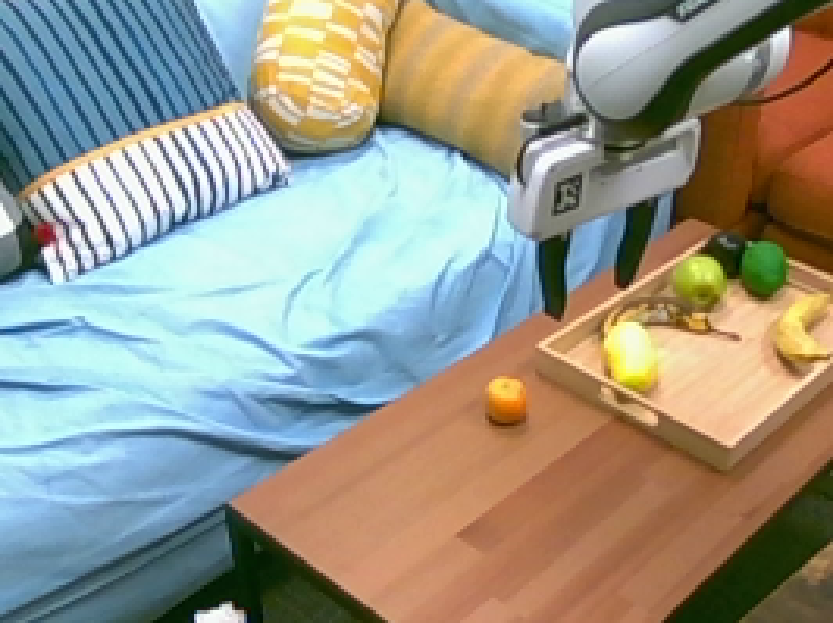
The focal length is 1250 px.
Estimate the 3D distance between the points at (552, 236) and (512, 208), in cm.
4.9
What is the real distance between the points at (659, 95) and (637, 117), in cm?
2.4
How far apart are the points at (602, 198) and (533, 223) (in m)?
0.079
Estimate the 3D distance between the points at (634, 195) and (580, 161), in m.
0.088
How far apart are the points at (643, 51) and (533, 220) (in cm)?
20.8
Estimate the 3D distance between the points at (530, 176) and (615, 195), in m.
0.101
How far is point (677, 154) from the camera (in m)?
1.100
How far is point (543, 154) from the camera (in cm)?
99.5
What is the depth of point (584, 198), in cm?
104.2
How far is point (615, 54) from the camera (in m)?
0.852
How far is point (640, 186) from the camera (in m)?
1.085
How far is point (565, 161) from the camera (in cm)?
100.3
